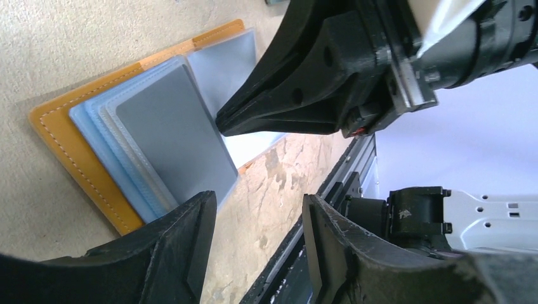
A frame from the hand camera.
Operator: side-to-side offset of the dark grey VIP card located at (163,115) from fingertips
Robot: Left: 0.051 meters
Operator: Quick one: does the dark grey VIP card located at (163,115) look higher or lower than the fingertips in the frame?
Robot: Higher
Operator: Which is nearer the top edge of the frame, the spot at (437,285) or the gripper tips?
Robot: The gripper tips
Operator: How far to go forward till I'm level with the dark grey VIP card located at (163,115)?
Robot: 0.031 meters
